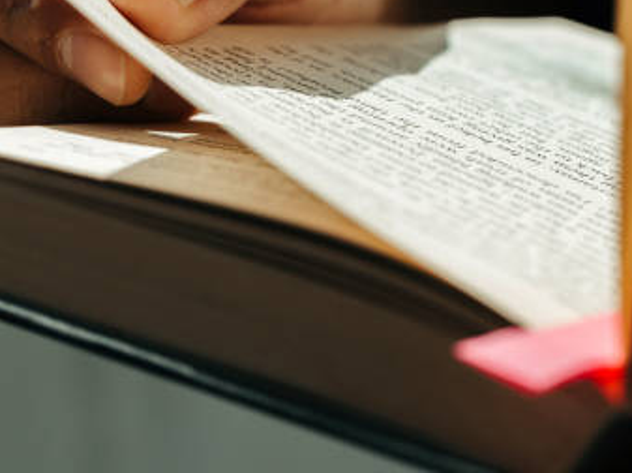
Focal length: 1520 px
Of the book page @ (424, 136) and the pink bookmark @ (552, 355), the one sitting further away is the book page.
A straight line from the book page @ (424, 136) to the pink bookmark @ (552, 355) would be 0.07 m long.
